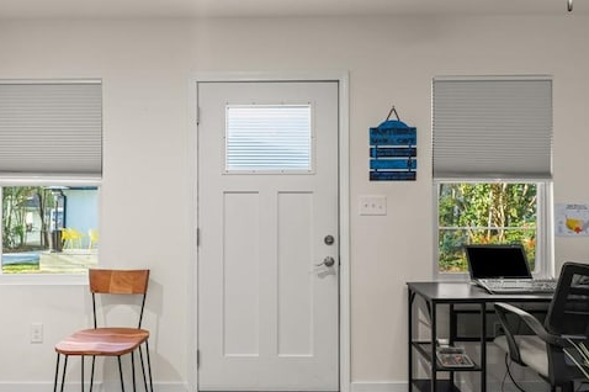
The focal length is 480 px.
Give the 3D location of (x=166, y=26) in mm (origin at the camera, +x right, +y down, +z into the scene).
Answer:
(-832, -1101, 3108)

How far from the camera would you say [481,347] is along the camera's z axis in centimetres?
285

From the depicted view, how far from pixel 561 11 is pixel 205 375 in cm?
323

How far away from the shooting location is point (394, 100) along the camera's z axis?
10.3 feet

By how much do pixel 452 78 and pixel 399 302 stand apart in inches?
58.3

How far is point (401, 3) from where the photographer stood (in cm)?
298

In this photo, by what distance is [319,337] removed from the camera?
10.1 ft

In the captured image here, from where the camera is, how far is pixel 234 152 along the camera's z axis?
3114 mm

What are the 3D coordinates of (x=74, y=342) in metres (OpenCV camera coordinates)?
(-1.22, 0.81, 2.56)

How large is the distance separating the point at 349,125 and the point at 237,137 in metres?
0.73

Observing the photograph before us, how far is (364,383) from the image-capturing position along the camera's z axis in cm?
306

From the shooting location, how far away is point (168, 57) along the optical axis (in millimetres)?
3101

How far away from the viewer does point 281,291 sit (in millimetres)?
3086

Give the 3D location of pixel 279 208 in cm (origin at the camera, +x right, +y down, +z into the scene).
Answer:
(-10, 9, 311)

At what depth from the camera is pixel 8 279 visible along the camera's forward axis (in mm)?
3051

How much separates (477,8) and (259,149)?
5.29ft

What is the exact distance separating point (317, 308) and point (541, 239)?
154 cm

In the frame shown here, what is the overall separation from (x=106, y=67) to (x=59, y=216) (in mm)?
1036
